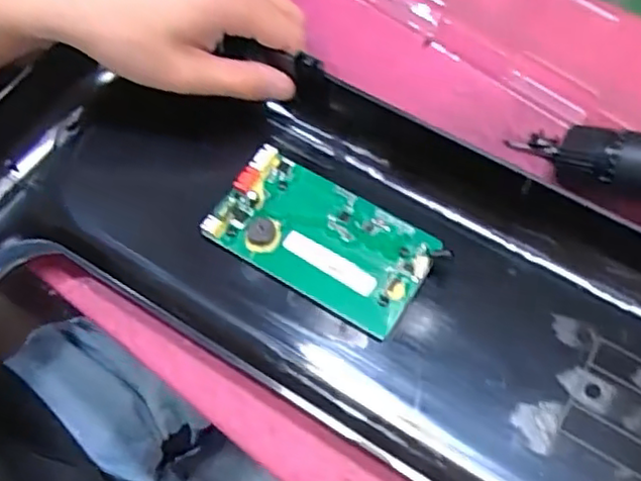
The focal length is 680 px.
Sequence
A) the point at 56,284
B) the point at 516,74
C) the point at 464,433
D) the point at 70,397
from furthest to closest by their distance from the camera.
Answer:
1. the point at 70,397
2. the point at 516,74
3. the point at 56,284
4. the point at 464,433

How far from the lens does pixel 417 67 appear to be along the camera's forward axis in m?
0.408

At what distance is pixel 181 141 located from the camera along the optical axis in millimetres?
398

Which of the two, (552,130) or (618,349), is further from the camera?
(552,130)

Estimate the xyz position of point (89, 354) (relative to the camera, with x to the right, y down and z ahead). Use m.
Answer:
(-0.174, 0.085, 0.509)

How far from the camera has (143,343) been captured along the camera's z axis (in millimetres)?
329

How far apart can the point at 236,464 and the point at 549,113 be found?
0.330 m

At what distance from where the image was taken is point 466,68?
15.73 inches

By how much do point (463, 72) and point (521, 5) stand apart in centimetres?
5.2

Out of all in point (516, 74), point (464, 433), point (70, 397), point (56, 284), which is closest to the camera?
point (464, 433)

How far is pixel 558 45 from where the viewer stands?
1.261 ft

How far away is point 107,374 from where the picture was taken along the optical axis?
501 millimetres

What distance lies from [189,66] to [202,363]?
0.478 ft

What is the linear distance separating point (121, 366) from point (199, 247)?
115 millimetres

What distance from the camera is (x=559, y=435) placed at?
11.84 inches

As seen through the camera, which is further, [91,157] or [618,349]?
[91,157]

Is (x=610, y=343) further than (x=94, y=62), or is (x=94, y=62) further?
(x=94, y=62)

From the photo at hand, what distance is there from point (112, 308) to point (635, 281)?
25.1 cm

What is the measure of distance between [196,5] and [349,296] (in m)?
0.157

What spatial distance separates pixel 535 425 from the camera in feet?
0.991

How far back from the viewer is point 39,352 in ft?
1.645

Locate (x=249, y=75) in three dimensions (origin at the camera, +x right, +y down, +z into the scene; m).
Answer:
(-0.037, -0.086, 0.352)

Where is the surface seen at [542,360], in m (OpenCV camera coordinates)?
(0.103, 0.056, 0.316)
